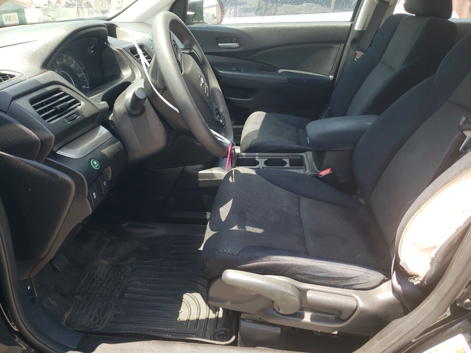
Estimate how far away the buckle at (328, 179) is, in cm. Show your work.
Opposite edges: (326, 168), (338, 189)
Physical size ≈ 8.1 cm
Size in the image = √((338 - 326)² + (189 - 168)²) = 24 px
Focal length ≈ 350 px
Distance from the camera = focal length · physical size / size in the image = 350 · 8.1 / 24 = 118.1 cm
